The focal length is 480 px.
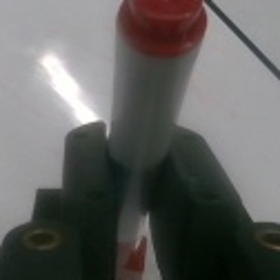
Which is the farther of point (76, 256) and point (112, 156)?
point (112, 156)

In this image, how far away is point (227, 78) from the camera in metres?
0.210

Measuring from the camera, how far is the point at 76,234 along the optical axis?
0.238 ft

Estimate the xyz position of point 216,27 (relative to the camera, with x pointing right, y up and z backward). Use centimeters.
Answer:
(3.4, 5.0, -22.2)

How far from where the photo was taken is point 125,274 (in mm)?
152

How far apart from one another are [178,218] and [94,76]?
120 mm

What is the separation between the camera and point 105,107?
0.188 metres

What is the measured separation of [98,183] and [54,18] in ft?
0.444

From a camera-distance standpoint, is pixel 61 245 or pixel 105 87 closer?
pixel 61 245

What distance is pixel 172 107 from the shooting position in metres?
0.081

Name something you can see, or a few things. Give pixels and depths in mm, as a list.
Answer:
- red cap [163, 14]: 67 mm

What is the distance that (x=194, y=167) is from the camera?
3.43 inches

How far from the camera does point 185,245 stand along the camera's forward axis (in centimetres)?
7.8

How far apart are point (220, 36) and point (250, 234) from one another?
6.25 inches

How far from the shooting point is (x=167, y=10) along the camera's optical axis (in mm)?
67

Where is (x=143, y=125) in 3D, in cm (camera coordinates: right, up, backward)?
(0.0, 0.2, -8.3)

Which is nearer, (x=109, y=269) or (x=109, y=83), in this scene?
(x=109, y=269)

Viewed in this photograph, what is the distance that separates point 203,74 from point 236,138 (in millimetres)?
32
